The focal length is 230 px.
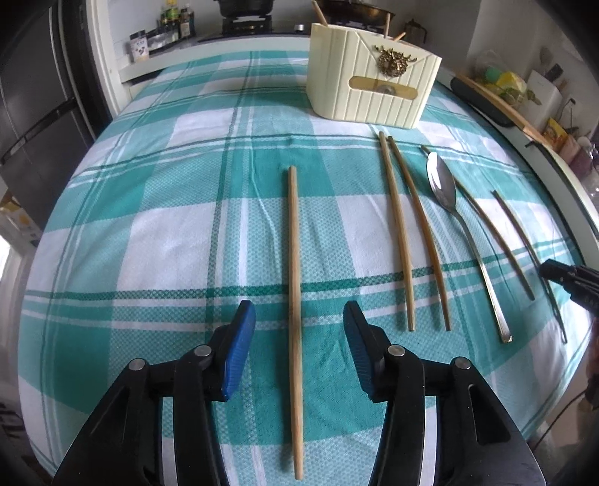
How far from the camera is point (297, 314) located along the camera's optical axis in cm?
13.6

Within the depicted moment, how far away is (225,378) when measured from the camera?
0.221 ft

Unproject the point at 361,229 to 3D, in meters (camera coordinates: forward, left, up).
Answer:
(0.175, -0.050, 0.014)

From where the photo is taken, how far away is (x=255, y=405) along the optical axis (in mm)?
106

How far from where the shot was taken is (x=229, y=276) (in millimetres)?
147

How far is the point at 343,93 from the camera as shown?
0.232 m

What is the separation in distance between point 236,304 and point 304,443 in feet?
0.314

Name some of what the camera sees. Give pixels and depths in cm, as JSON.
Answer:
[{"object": "cream utensil holder", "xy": [369, 90], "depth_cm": 22.9}, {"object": "metal spoon", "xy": [444, 187], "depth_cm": 19.7}, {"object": "checked tablecloth", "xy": [157, 239], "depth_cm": 15.9}]

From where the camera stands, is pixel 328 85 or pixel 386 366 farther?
pixel 328 85

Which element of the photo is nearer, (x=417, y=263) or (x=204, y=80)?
(x=417, y=263)

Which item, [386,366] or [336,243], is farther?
[336,243]

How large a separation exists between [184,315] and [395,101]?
0.328 metres

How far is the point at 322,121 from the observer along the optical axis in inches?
10.42

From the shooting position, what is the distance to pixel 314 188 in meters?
0.196

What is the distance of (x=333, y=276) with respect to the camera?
15.3cm

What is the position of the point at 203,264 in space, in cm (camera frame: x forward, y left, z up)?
(15.1, 6.5, -1.2)

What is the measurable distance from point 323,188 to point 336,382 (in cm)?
15.2
